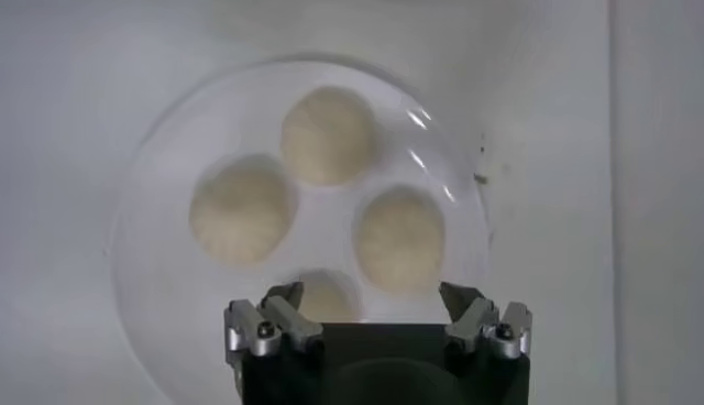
> Less than 50 cm from the camera: is that where the surface at <318, 18> is? Reply YES or NO.
YES
> Estimate how far from the lens the surface at <424, 254> is. Use centimeters.
approximately 31.8 cm
> depth of the surface at <332, 161>
Use centimeters.
approximately 31.3 cm
> Guess how far the surface at <257, 84> is from the lens. Use centimeters.
approximately 30.8 cm
